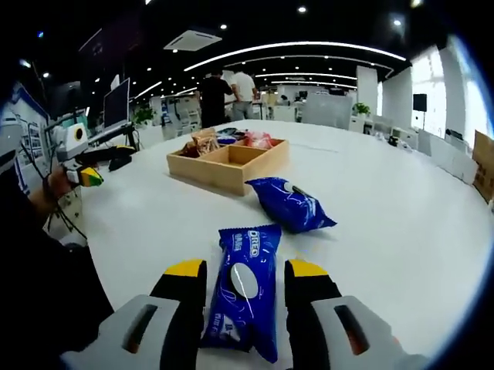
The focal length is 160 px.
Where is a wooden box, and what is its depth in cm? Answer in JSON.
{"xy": [217, 173], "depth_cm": 26.3}
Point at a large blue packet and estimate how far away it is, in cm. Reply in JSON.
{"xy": [290, 207], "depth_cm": 16.4}
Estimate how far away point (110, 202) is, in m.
0.254
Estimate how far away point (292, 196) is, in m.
0.169
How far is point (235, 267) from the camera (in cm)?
9.9
